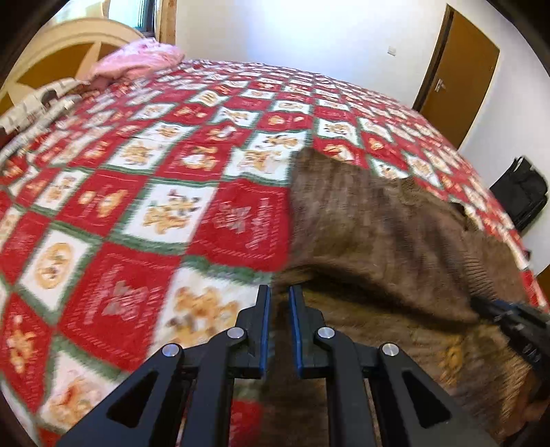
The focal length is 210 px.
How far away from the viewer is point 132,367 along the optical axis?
3.51 inches

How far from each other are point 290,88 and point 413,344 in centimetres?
66.0

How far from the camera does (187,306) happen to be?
12.3cm

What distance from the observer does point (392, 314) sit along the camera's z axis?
13.4 cm

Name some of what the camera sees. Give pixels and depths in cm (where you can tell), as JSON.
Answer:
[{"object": "dark bag", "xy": [521, 191]}, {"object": "red patchwork bedspread", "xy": [144, 192], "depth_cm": 18.6}]

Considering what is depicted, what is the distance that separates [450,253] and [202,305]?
0.834ft

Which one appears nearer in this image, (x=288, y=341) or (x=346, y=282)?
(x=288, y=341)

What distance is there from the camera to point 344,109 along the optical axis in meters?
0.425

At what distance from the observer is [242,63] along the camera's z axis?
35.11 inches

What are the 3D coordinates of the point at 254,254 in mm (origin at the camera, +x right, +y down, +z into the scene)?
(-17, 13, 157)

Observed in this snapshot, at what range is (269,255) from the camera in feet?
0.520

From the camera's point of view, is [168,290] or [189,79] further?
[189,79]

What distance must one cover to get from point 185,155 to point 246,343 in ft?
0.788

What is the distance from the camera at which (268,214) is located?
18.5cm

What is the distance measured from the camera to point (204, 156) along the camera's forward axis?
23.8 cm

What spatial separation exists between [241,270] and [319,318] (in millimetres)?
74

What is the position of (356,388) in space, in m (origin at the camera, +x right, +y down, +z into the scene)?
(0.023, 0.045, 0.048)

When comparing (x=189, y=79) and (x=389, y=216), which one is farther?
(x=189, y=79)
